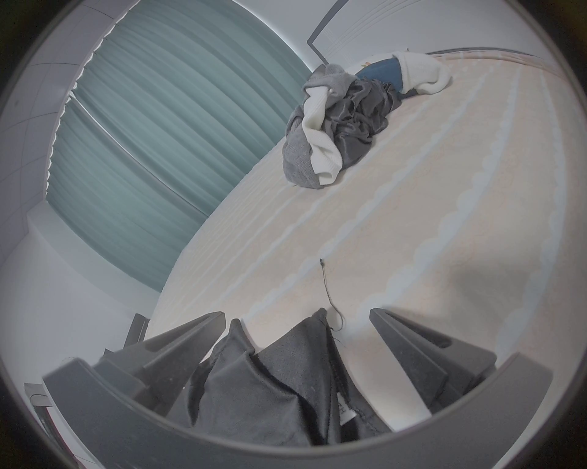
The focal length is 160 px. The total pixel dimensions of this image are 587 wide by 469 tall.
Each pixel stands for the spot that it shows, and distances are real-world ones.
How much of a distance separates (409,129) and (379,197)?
0.480 feet

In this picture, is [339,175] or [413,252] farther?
[339,175]

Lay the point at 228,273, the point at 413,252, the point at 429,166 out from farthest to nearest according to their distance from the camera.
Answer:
1. the point at 228,273
2. the point at 429,166
3. the point at 413,252

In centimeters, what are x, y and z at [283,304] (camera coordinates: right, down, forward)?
(-1.0, 7.3, 15.8)

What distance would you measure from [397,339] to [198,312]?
36.2 centimetres

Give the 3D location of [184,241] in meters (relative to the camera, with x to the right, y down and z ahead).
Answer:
(-1.293, 0.085, 1.654)

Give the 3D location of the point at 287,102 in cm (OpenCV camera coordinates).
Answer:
(-5.1, -120.8, 118.5)

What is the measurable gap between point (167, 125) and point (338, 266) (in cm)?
177.9

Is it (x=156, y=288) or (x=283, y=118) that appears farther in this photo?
(x=156, y=288)

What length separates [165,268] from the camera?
1774mm

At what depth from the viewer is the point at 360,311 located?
0.105 meters

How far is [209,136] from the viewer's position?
3.874ft

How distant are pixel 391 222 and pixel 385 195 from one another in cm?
3.8

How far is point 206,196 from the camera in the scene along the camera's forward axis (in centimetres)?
146.3

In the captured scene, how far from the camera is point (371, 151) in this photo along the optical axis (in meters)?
0.211

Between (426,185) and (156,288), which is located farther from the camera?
(156,288)

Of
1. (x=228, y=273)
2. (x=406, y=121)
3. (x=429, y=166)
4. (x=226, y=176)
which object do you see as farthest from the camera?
(x=226, y=176)

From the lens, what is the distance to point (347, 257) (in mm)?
141

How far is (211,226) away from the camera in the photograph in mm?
777

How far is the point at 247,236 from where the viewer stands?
328 millimetres

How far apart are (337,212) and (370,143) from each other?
0.462ft

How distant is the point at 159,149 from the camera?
3.599 feet

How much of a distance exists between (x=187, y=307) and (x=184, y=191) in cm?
144.0
